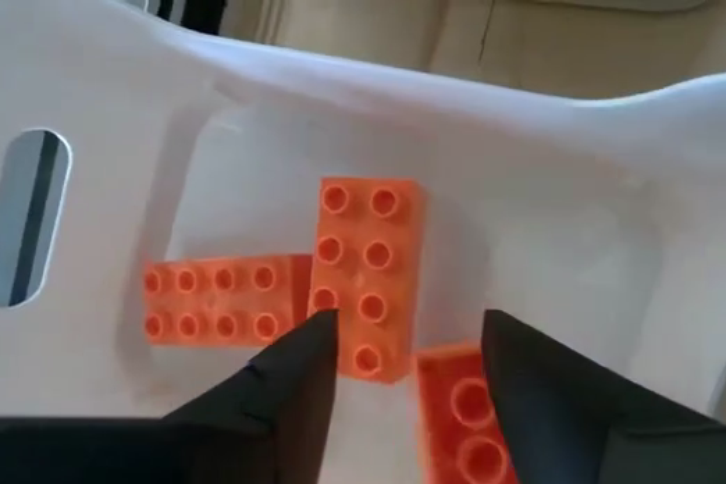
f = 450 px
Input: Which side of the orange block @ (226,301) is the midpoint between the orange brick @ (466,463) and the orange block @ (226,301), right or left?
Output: right
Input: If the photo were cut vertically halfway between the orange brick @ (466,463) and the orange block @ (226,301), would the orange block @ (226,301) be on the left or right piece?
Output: left
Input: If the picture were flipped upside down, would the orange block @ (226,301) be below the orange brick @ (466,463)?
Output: yes
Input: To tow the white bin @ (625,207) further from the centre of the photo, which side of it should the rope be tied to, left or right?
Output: right
